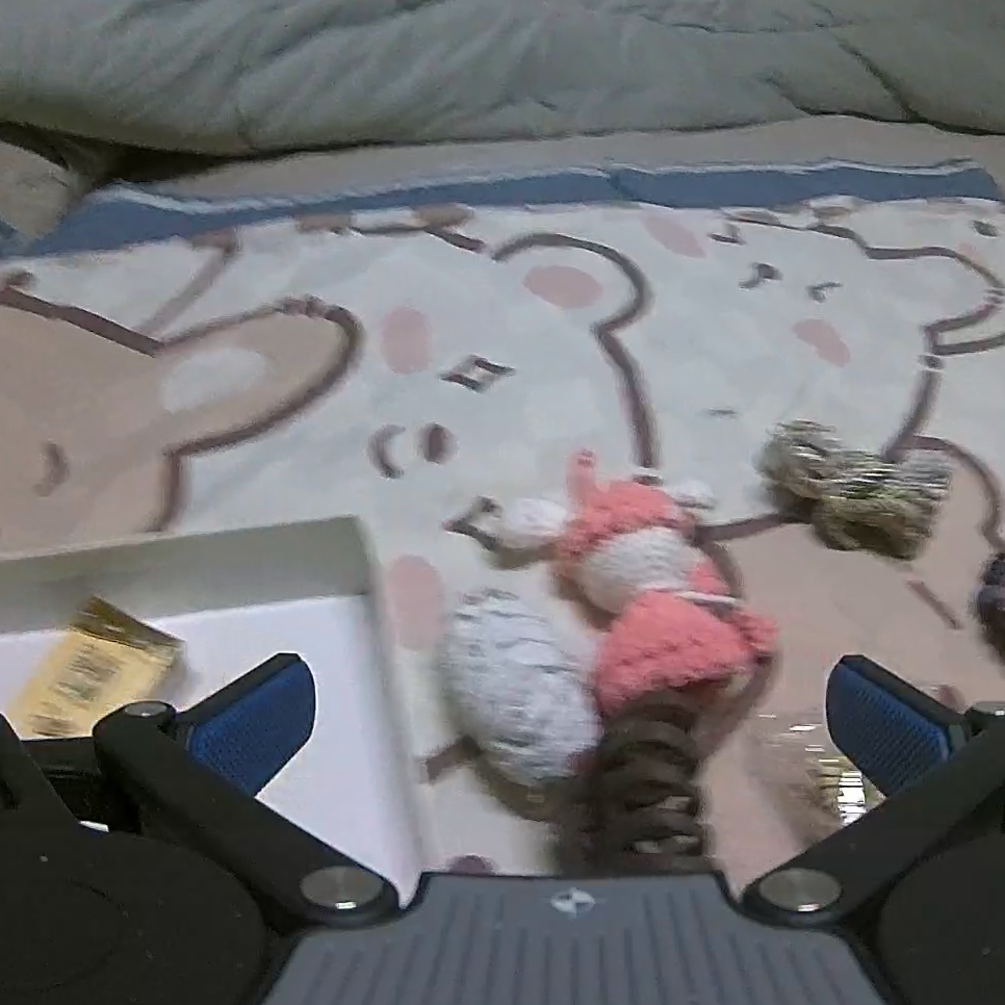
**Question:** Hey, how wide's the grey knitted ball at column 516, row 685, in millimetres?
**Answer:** 48 millimetres

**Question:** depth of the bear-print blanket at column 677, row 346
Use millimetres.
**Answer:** 451 millimetres

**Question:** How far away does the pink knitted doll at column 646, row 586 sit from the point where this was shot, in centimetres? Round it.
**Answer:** 31 centimetres

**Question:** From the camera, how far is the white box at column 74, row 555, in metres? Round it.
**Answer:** 0.27 metres

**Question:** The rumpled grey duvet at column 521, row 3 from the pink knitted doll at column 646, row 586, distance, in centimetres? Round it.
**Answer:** 60 centimetres

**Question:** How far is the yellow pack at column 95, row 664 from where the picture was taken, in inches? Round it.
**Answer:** 10 inches

